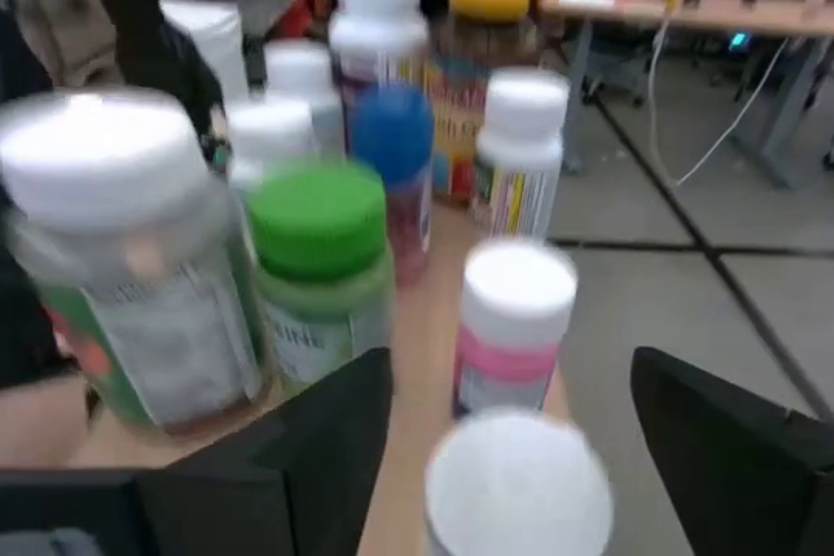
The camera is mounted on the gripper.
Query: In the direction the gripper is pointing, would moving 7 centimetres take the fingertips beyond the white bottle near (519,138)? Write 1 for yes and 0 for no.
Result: 0
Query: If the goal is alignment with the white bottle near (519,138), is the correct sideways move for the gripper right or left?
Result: Right.
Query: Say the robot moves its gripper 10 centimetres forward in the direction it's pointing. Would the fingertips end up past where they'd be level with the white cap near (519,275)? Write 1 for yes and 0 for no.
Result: 1
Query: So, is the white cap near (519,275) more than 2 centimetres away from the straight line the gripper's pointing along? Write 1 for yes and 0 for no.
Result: 0
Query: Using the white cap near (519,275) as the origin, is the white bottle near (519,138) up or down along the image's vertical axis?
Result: Up.
